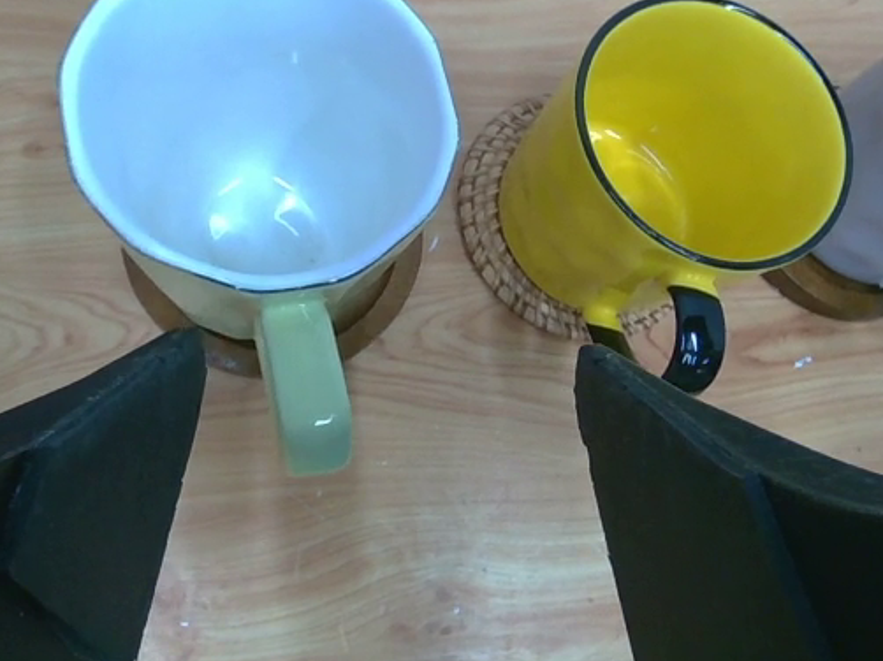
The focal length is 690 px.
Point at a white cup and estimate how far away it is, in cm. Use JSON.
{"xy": [261, 122], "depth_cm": 20.6}
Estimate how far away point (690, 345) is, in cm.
19.1
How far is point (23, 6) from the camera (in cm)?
27.0
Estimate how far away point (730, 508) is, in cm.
8.0
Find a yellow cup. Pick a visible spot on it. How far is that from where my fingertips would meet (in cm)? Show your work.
Where the fingertips would meet: pixel (387, 353), depth ~ 14.9 cm
Yellow cup: pixel (683, 166), depth ~ 27.0 cm
Ahead = object depth - fingertip depth = 27.0 - 14.9 = 12.1 cm
Right of the fingertips ~ 11.6 cm
Down from the fingertips ~ -5.9 cm
Total distance = sqrt(ahead**2 + right**2 + down**2) = sqrt(12.1**2 + 11.6**2 + (-5.9)**2) = 17.8 cm
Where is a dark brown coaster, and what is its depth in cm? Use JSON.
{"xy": [373, 310], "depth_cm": 25.5}
